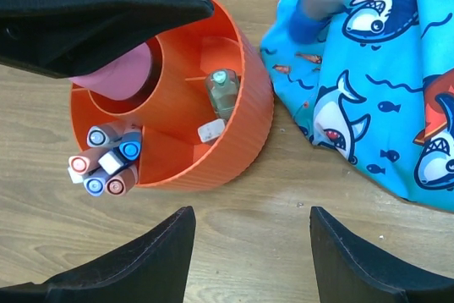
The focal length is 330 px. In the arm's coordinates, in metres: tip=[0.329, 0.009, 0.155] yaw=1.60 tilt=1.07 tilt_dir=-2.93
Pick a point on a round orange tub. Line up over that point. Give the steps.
Round orange tub: pixel (203, 46)
Spot straight below the gripper: (312, 221)
Offset right in the picture ≈ -0.088 m
Offset up in the picture ≈ 0.160 m
Picture right, in the arm's axes = (cos(yaw), sin(yaw)) = (cos(1.60), sin(1.60)) = (-0.029, 1.000)
Picture up, in the arm's axes = (-sin(yaw), cos(yaw)) = (-1.000, -0.029)
Move = offset right · picture right + offset up · picture up = -0.088 · (-0.029, 1.000) + 0.160 · (-1.000, -0.029) = (-0.157, -0.093) m
New position = tip + move = (0.329, 0.009) + (-0.157, -0.093) = (0.172, -0.084) m
Distance to move = √((-0.157)² + (-0.093)²) = 0.182 m
Lined up before the move (within 0.02 m)? 0.182 ≥ 0.02, so no
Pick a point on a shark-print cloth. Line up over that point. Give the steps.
Shark-print cloth: pixel (412, 85)
Spot straight below the gripper: (312, 221)
Offset right in the picture ≈ 0.085 m
Offset up in the picture ≈ 0.096 m
Picture right, in the arm's axes = (cos(yaw), sin(yaw)) = (cos(1.60), sin(1.60)) = (-0.029, 1.000)
Picture up, in the arm's axes = (-sin(yaw), cos(yaw)) = (-1.000, -0.029)
Move = offset right · picture right + offset up · picture up = 0.085 · (-0.029, 1.000) + 0.096 · (-1.000, -0.029) = (-0.098, 0.082) m
New position = tip + move = (0.329, 0.009) + (-0.098, 0.082) = (0.231, 0.091) m
Distance to move = √((-0.098)² + 0.082²) = 0.128 m
Lined up before the move (within 0.02 m)? 0.128 ≥ 0.02, so no
